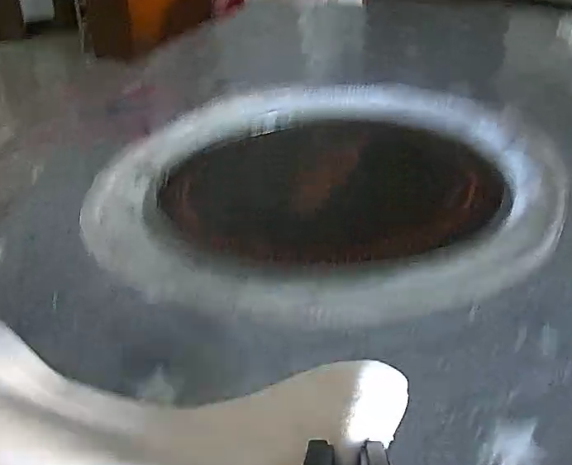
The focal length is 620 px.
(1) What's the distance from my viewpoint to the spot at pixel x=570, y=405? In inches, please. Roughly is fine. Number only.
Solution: 8
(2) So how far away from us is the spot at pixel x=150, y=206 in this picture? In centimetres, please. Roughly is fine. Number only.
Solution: 39
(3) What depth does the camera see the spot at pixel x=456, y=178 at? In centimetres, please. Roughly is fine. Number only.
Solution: 39
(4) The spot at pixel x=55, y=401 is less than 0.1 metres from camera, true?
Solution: no
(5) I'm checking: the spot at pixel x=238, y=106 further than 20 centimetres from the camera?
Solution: yes
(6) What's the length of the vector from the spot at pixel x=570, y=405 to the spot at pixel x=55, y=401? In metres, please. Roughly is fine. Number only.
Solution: 0.20
